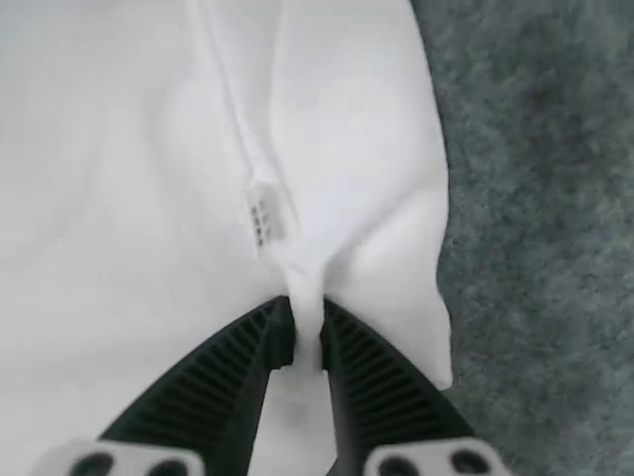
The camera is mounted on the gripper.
> What's the camera depth reading for point (118, 50)?
(a) 290mm (b) 102mm (c) 60mm (d) 172mm
(b)
> How far away from the viewer does point (78, 82) sit?
(a) 165mm (b) 103mm
(b)
> How do point (64, 325) and point (430, 393) compare, which is closer to the camera?
(a) point (430, 393) (b) point (64, 325)
(a)
